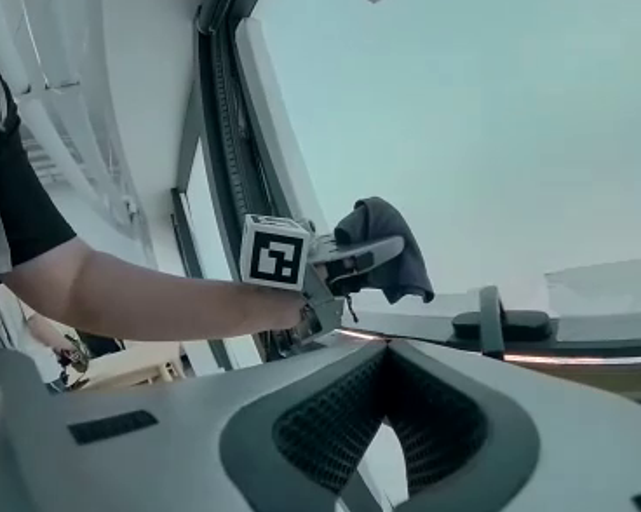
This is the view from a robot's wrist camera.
Is the surface at 241,157 set back farther from the camera than the surface at 551,333?
yes
The surface at 488,201 from the surface at 617,60, distance?
Close to 191 millimeters.
camera to the surface at 161,251 distance pls
Close to 2771 millimeters.
Please determine how far apart the surface at 241,157 and the surface at 161,251 are.
Roughly 2703 millimeters in a straight line.
300 millimeters: is the surface at 290,136 farther than that from the camera?
yes
So how far is the surface at 281,300 from the surface at 290,136?
Straight line: 351 millimeters.
